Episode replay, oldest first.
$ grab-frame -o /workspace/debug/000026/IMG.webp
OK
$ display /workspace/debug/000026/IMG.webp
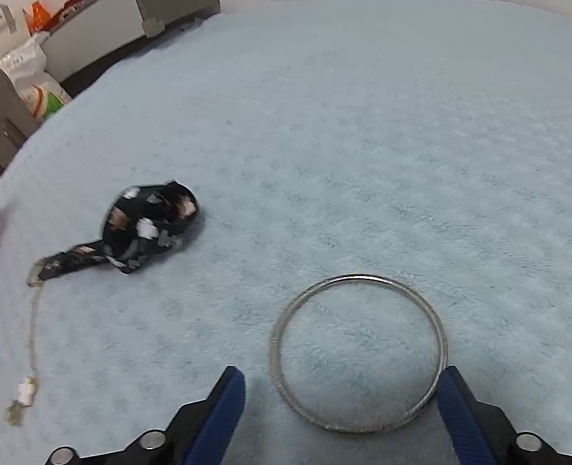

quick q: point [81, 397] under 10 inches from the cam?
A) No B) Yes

B)

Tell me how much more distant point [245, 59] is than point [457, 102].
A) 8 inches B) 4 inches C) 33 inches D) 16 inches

A)

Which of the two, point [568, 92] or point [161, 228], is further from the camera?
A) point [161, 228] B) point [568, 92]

B)

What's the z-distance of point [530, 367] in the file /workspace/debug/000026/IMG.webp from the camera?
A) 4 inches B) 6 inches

A)

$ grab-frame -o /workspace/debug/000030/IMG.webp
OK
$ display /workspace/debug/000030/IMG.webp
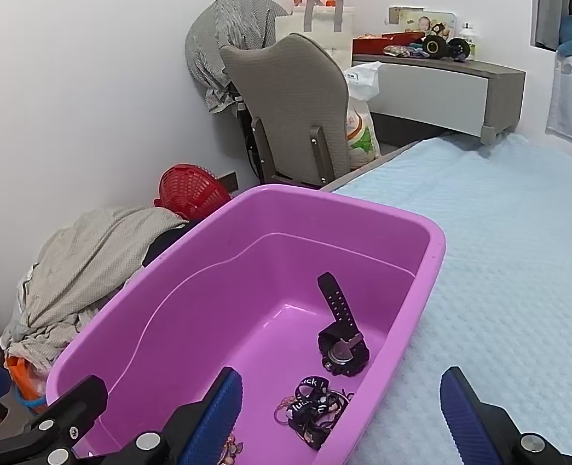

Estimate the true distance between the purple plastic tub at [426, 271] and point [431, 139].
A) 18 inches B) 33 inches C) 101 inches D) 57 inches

B)

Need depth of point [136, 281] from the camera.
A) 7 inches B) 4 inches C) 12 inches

C)

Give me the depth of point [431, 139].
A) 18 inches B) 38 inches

B)

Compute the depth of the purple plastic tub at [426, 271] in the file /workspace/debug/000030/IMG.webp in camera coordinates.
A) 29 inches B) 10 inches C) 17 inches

B)

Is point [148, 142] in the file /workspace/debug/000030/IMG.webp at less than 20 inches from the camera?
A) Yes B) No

B)

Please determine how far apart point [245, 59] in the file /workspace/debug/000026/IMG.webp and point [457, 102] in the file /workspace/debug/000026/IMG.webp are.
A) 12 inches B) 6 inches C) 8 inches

A)

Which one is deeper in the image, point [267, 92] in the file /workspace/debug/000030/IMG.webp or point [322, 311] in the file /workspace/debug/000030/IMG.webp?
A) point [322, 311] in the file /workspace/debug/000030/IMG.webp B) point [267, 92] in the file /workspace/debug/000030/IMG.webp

B)

